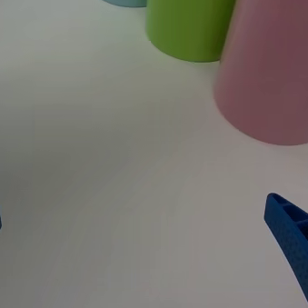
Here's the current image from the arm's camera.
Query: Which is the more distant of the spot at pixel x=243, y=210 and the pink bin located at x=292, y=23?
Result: The spot at pixel x=243, y=210 lies farther out.
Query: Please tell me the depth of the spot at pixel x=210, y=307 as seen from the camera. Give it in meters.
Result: Roughly 0.33 meters.
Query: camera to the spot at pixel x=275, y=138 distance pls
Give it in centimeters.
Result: It's about 42 centimeters away.
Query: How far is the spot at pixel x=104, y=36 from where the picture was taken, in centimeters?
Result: About 52 centimeters.
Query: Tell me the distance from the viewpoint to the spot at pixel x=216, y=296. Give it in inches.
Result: That's 13 inches.
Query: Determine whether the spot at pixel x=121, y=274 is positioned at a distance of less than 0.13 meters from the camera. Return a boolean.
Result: False
